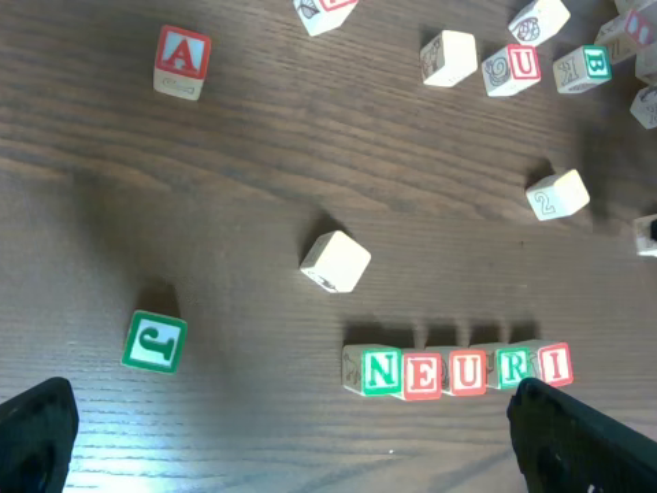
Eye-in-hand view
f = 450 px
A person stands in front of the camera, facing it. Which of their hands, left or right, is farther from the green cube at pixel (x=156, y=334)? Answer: Left.
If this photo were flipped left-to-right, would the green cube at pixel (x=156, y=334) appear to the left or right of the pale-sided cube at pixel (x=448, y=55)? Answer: Right.
